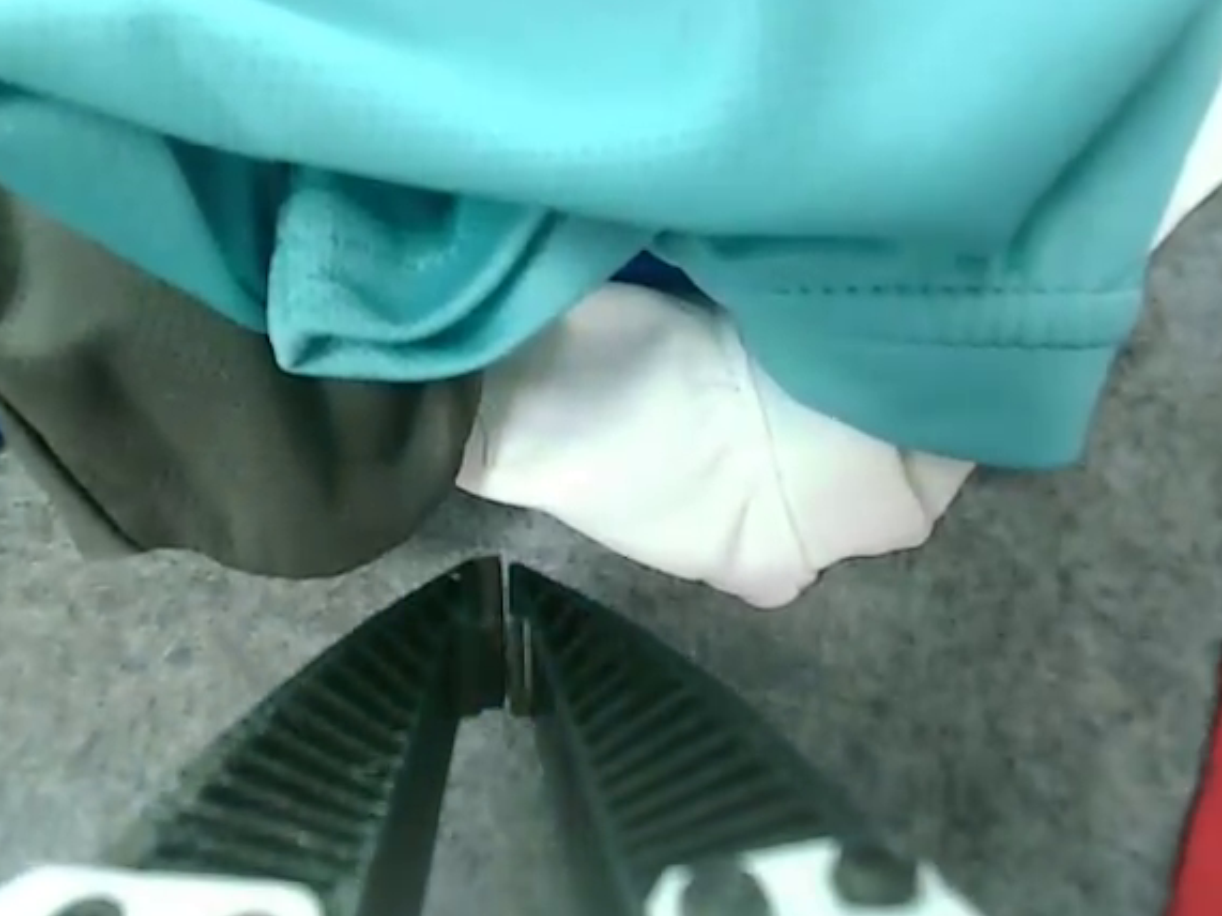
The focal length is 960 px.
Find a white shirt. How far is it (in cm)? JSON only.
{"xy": [700, 471], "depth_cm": 14.7}
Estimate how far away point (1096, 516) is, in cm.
16.5
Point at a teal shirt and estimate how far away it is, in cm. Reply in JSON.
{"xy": [621, 101], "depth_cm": 8.1}
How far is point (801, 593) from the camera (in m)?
0.159
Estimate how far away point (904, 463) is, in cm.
15.1
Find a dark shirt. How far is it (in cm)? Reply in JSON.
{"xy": [195, 439], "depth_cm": 11.6}
